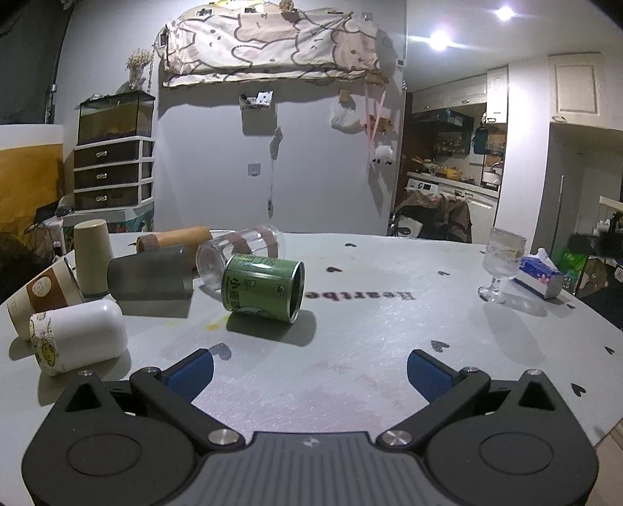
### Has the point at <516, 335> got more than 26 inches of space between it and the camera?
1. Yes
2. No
2

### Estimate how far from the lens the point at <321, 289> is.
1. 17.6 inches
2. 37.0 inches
1

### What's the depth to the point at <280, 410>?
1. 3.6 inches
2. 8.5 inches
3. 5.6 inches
2

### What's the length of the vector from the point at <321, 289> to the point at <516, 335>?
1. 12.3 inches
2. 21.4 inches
1

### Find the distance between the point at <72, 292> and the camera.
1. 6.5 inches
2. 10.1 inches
2

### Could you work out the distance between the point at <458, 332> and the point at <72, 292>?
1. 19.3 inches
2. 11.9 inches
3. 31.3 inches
1

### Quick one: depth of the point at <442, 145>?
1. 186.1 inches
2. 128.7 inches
2

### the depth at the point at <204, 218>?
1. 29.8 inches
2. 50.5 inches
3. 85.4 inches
2

